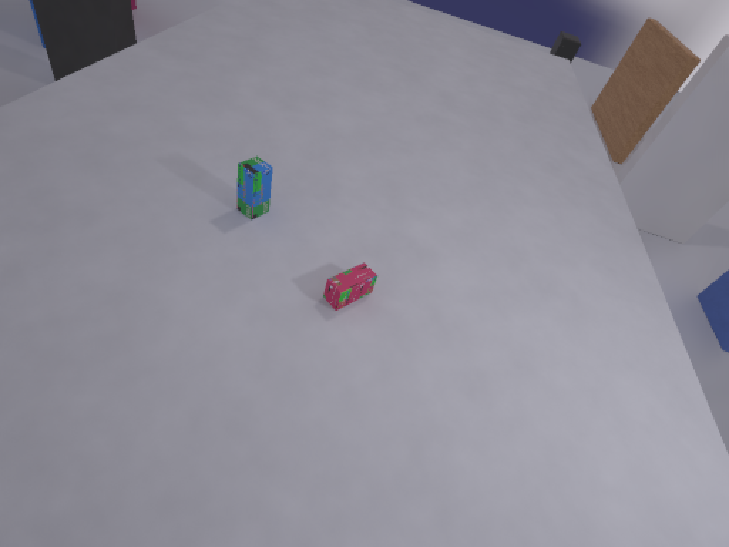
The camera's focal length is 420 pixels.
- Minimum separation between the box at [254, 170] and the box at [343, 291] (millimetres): 155
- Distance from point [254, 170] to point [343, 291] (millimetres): 192
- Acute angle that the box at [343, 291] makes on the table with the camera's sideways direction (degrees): 41
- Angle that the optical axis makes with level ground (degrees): 45
